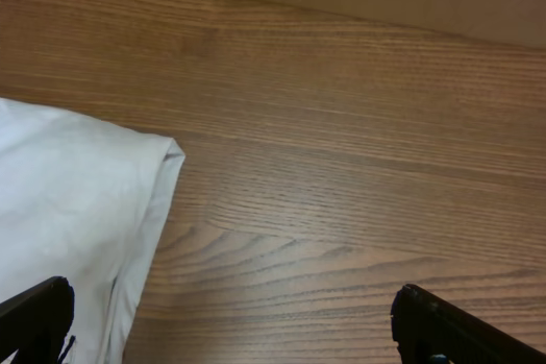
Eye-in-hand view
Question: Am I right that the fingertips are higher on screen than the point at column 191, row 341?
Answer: Yes.

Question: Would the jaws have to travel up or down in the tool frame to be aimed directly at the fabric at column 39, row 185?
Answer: Move down.

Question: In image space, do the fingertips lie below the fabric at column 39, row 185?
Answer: Yes.

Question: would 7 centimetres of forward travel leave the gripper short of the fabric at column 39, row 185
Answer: yes

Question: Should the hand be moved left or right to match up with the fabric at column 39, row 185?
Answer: Should be left.

